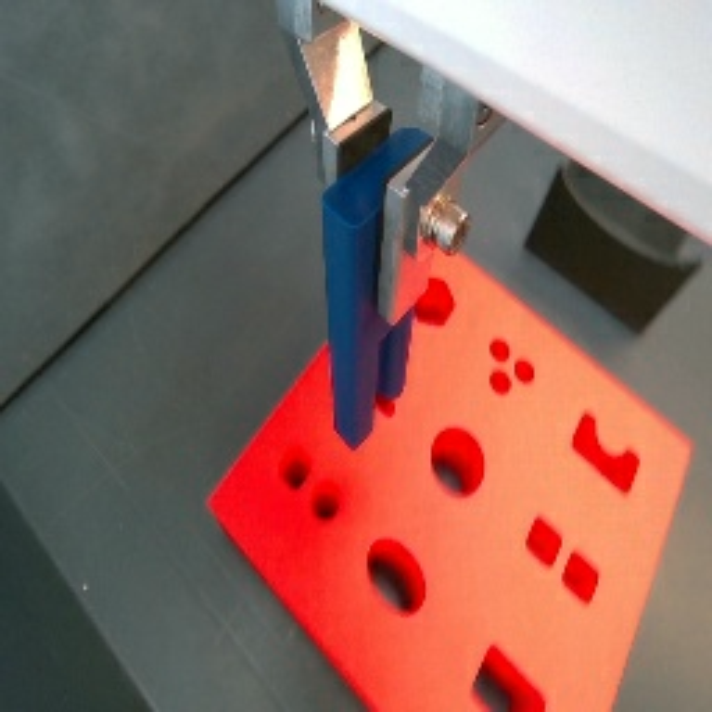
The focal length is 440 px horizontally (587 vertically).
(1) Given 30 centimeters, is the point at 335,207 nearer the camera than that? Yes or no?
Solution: Yes
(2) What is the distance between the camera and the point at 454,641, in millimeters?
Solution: ~242 millimeters
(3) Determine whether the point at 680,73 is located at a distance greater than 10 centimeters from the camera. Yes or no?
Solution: No
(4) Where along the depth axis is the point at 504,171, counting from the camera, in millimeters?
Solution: ~457 millimeters
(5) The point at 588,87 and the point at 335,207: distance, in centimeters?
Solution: ~7.3 centimeters
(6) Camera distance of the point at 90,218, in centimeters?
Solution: ~35.2 centimeters
